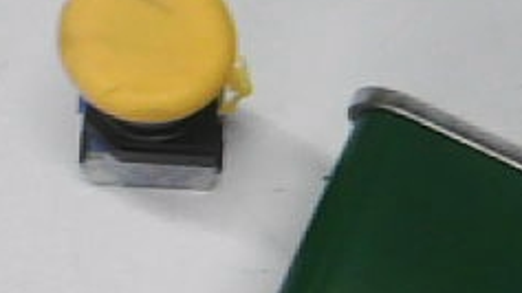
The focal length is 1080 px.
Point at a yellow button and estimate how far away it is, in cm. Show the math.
Location: (148, 53)
Edges: (67, 68), (230, 13)
Size in pixels = √((230 - 67)² + (68 - 13)²) = 172 px
Physical size ≈ 3.7 cm
Distance = focal length · physical size / size in pixels = 1080 · 3.7 / 172 = 23.2 cm
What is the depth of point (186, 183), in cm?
29.5
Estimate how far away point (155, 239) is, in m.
0.295
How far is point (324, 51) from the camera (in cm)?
32.1
